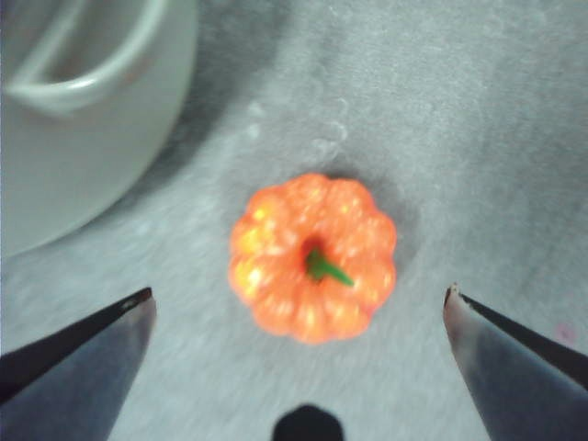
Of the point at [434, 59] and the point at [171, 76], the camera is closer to the point at [171, 76].
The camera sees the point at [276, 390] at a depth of 229 millimeters.
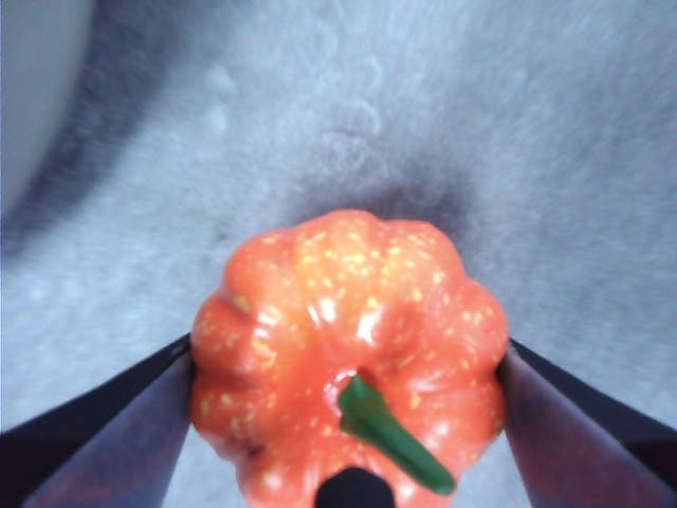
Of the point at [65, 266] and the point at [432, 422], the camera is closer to the point at [432, 422].
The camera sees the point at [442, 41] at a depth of 165 millimeters.
